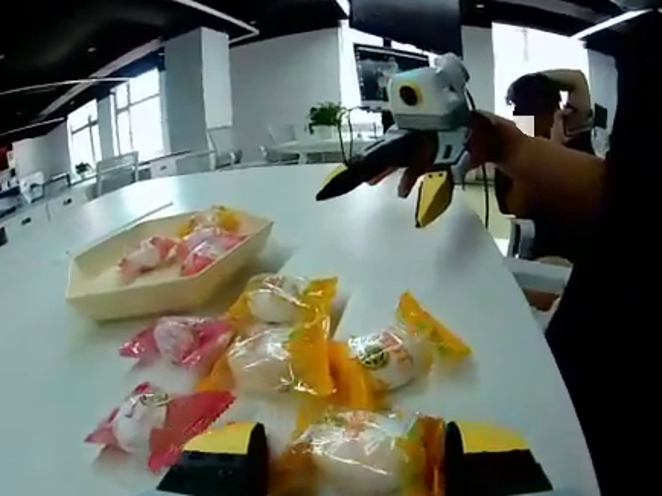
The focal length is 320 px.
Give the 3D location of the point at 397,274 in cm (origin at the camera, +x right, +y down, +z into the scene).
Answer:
(5.3, 2.1, 24.9)

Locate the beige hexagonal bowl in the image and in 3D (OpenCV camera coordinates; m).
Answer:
[117,297], at (-0.148, 0.031, 0.185)

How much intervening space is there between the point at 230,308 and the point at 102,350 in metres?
0.102

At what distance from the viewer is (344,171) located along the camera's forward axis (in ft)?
1.117

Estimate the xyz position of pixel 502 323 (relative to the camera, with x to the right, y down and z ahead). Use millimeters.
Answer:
(107, 46, 176)

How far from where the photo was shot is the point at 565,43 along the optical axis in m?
3.109

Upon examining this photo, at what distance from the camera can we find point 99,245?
282 mm

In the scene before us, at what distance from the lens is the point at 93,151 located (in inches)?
184.11

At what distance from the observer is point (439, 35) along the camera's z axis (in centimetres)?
97.1

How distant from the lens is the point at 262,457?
0.297 ft

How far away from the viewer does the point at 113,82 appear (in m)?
4.347

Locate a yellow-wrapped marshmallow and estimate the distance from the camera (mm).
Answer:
[361,449], 90 mm

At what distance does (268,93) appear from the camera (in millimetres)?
4342

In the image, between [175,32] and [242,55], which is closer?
[175,32]

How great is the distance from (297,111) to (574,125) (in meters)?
4.096

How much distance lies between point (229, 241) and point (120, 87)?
6.419 metres

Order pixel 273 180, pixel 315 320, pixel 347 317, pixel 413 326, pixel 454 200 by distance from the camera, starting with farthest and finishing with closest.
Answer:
pixel 273 180 > pixel 454 200 > pixel 347 317 > pixel 315 320 > pixel 413 326

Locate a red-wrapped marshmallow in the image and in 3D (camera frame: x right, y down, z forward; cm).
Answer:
(143, 420), at (-7.1, 6.2, 9.2)

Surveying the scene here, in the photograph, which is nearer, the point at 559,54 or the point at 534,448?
the point at 534,448

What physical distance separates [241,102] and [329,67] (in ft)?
4.657
